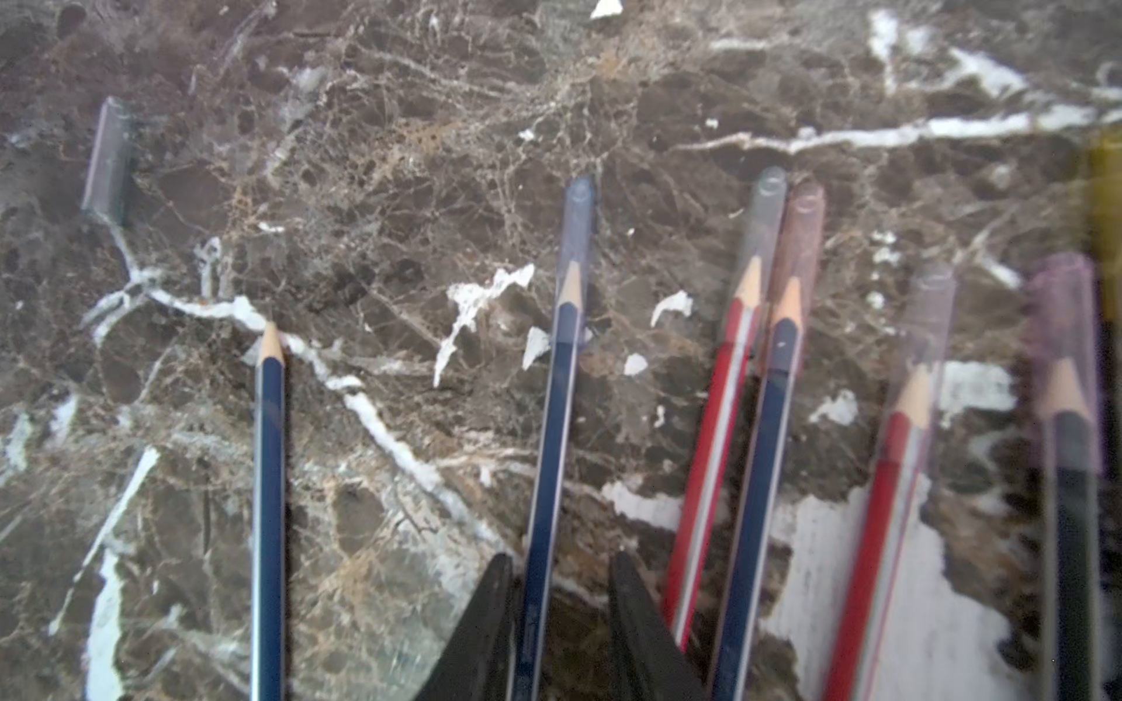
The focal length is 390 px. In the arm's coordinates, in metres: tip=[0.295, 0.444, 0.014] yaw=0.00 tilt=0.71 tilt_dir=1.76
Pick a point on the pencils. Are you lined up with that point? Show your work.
Pencils: at (552, 424)
Spot straight below the gripper: (562, 570)
Error right in the picture ≈ -0.002 m
Error up in the picture ≈ 0.034 m
Picture right, in the arm's axes = (cos(yaw), sin(yaw)) = (cos(0.00), sin(0.00)) = (1.000, 0.000)
Picture up, in the arm's axes = (-sin(yaw), cos(yaw)) = (0.000, 1.000)
Move = error right · picture right + error up · picture up = -0.002 · (1.000, 0.000) + 0.034 · (0.000, 1.000) = (-0.002, 0.034) m
Goal = tip + move = (0.295, 0.444) + (-0.002, 0.034) = (0.293, 0.478) m
Length of the move = √((-0.002)² + 0.034²) = 0.034 m
Lined up (within 0.02 m)? 0.034 ≥ 0.02, so no
